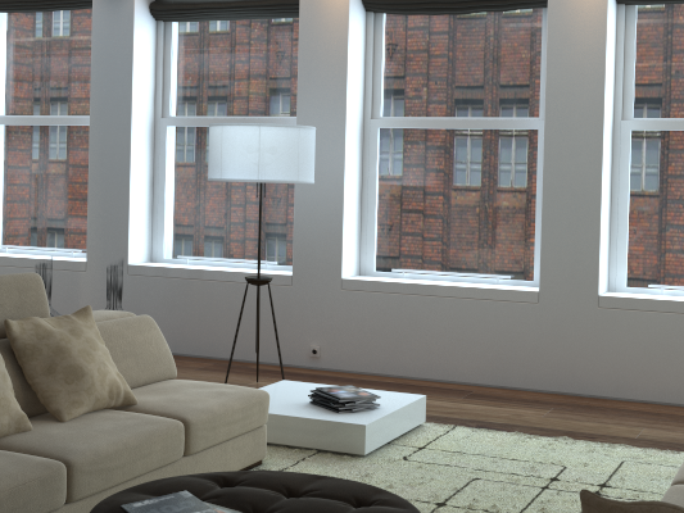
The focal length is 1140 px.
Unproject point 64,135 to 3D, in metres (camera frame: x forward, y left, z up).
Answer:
(9.54, 2.33, 1.02)

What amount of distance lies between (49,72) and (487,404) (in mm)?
4862

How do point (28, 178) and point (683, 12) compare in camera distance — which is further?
point (28, 178)

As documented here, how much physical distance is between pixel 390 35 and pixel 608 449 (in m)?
3.70

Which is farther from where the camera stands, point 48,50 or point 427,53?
point 48,50

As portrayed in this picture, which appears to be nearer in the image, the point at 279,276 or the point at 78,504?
the point at 78,504

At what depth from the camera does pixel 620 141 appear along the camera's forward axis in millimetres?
7702

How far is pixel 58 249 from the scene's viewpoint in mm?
9560

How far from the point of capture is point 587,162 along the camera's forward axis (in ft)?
24.5

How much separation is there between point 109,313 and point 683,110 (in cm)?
413

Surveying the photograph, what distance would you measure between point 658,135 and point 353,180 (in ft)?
7.16

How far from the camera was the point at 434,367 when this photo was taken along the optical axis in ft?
26.2

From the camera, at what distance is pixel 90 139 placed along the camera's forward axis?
904 cm

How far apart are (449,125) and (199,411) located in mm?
3876

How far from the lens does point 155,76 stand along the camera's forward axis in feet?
30.0

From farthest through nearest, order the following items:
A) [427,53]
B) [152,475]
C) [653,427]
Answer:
[427,53], [653,427], [152,475]

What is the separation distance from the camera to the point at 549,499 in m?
5.02

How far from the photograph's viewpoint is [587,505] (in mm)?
2426

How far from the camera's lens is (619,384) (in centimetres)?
747

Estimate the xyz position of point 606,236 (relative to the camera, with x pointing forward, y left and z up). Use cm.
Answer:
(765, -178, 14)

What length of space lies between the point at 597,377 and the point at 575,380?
5.8 inches

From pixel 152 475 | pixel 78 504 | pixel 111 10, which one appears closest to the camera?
pixel 78 504

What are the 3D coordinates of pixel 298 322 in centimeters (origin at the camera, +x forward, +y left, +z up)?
(838, 32, -48)
